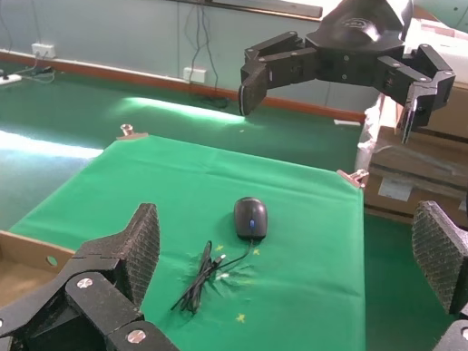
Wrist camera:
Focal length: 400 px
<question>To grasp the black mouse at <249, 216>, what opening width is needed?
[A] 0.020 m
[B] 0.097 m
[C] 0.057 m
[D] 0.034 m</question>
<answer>[C] 0.057 m</answer>
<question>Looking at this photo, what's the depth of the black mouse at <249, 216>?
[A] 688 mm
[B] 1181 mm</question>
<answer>[A] 688 mm</answer>
